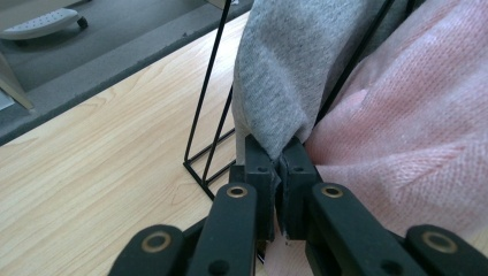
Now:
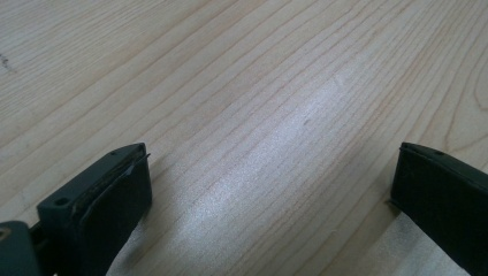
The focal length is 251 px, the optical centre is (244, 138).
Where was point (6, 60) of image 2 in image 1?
out of view
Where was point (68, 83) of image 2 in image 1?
out of view
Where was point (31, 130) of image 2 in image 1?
out of view
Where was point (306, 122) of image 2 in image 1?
out of view
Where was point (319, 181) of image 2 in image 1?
out of view
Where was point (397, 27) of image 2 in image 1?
out of view
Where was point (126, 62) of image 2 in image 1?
out of view
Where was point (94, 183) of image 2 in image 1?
on the gripper
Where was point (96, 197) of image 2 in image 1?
on the gripper
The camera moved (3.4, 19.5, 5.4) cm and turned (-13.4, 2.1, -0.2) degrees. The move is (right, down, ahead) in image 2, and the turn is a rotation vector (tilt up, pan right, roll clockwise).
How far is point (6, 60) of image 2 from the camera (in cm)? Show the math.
In image 1: out of view, so can't triangulate
Depth by eye ≈ 12.2 cm
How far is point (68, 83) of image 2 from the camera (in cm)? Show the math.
In image 1: out of view, so can't triangulate
Depth by eye ≈ 11.7 cm
